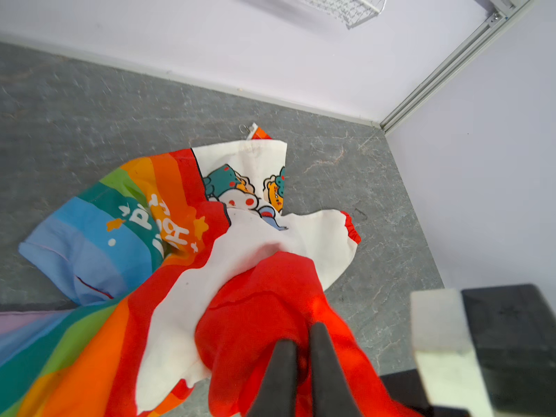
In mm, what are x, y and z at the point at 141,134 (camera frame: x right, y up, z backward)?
(-235, 121, -431)

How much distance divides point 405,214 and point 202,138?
56.6 centimetres

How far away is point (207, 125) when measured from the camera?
493mm

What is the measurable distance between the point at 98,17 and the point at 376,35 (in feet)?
1.789

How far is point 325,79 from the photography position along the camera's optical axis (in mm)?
604

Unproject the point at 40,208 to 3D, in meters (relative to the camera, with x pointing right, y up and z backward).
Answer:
(-0.309, 0.001, -0.339)

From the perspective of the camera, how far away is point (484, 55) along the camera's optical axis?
550 millimetres

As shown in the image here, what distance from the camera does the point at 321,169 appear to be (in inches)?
22.69

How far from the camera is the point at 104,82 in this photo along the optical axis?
0.442 metres

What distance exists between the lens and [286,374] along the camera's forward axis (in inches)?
2.58

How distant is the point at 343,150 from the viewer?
2.112 ft

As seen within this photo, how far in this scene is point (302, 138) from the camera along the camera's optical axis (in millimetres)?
593

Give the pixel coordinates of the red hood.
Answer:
(261, 307)

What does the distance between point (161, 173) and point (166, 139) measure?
0.086 metres

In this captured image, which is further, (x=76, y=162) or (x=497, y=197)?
(x=497, y=197)

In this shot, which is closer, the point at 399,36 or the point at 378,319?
the point at 378,319

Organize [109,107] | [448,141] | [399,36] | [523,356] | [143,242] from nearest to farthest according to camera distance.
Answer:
[523,356] → [143,242] → [109,107] → [399,36] → [448,141]

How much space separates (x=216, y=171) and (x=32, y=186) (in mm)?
238

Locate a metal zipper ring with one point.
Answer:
[245,128]
